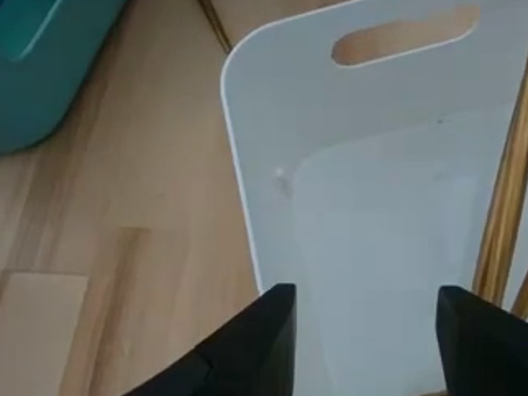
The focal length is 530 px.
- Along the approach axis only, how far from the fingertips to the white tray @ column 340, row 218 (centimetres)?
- approx. 13.1 centimetres
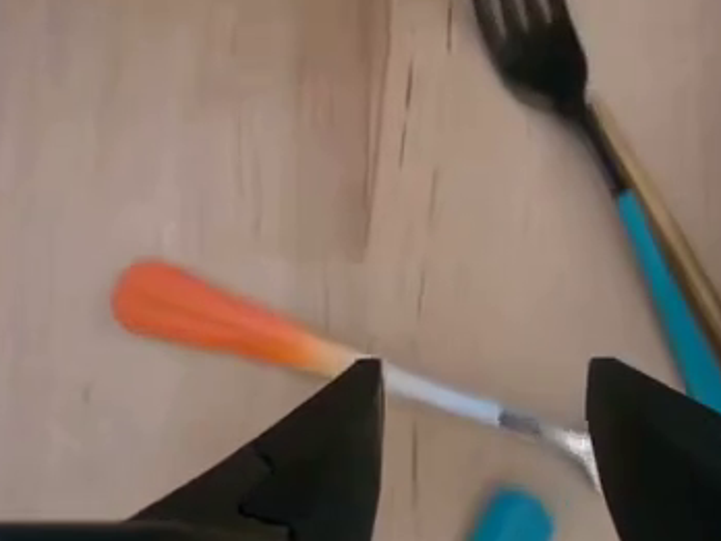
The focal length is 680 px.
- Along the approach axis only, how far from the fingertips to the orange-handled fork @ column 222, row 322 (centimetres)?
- approx. 4.6 centimetres
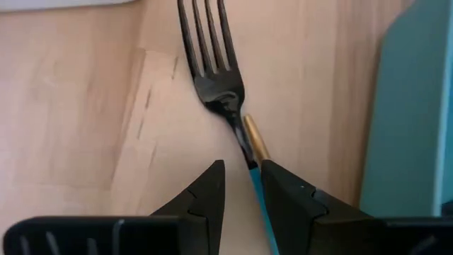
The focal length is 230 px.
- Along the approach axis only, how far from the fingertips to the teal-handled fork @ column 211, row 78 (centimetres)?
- approx. 2.5 centimetres
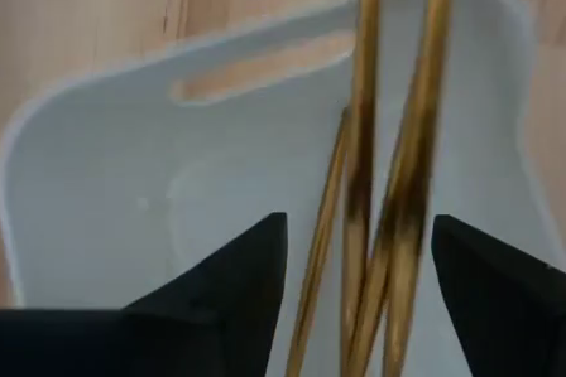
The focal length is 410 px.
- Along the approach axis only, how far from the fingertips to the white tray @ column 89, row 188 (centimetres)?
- approx. 6.4 centimetres
